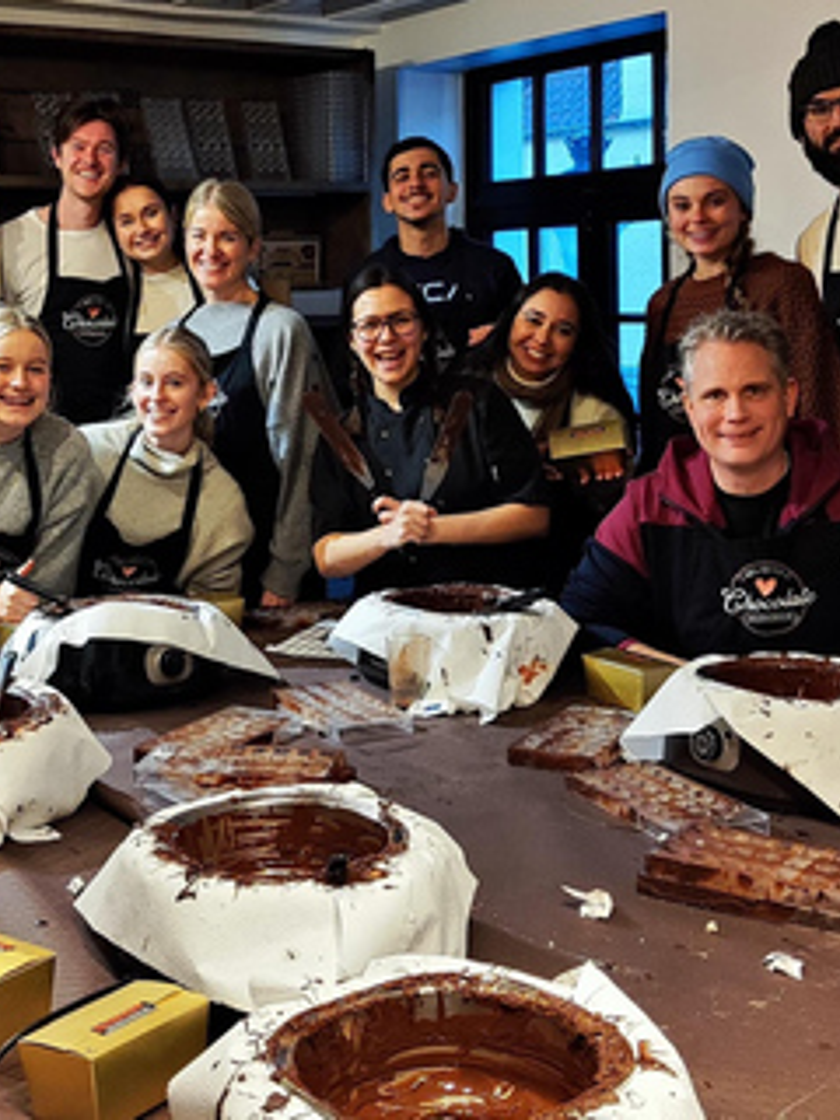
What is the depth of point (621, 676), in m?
2.299
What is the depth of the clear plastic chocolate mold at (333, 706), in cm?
227.3
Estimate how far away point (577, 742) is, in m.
2.066
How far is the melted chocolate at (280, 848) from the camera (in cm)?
156.3
